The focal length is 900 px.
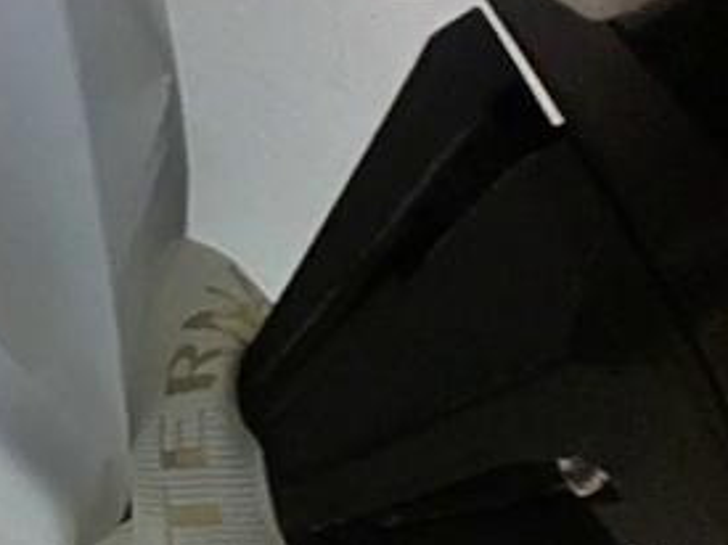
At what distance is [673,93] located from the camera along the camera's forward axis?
0.241 ft

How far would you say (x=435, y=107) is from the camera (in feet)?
0.322

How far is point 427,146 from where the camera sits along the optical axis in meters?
0.098

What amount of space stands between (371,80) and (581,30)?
0.537 feet

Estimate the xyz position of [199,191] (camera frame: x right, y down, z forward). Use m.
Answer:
(-0.038, -0.019, 0.204)

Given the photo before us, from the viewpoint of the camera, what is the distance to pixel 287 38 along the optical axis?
0.228m

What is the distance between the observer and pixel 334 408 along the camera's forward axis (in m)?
0.095

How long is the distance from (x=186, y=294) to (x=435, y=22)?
16.8 cm

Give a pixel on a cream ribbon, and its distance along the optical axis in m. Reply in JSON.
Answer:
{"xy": [218, 543], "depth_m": 0.095}

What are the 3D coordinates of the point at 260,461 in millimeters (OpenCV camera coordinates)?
(-11, 21, 100)

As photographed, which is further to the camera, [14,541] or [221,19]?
[221,19]

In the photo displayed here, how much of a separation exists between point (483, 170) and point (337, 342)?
24mm

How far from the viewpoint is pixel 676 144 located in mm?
70

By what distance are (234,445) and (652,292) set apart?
53 millimetres

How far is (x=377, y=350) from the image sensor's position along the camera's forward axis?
93 mm

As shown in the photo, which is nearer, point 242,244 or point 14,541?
point 14,541

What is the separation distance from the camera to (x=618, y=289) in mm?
70
